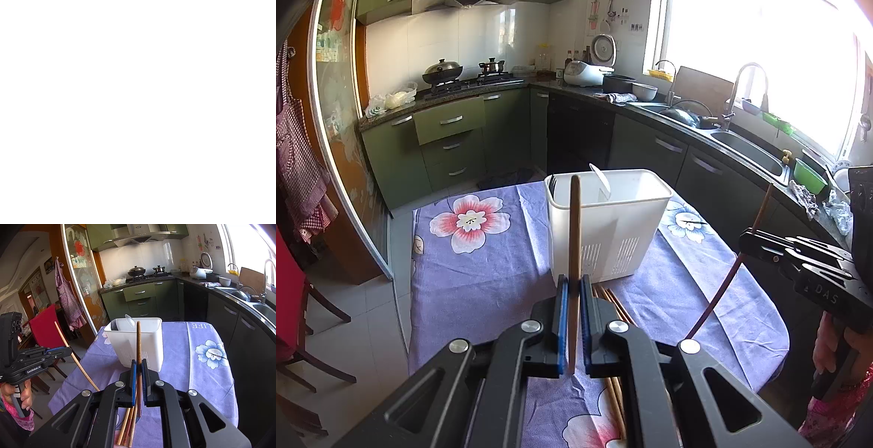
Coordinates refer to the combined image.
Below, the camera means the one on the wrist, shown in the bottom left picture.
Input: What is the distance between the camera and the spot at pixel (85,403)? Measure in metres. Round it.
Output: 0.06 m
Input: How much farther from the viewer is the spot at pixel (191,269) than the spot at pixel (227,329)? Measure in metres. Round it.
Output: 0.51 m
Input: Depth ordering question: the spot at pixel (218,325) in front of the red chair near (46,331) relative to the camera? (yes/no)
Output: yes
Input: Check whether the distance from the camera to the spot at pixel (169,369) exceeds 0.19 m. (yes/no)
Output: yes
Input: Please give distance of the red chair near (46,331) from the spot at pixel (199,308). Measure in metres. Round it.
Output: 1.70 m
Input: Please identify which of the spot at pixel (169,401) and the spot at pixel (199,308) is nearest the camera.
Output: the spot at pixel (169,401)
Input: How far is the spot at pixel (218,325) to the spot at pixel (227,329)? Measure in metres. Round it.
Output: 0.13 m
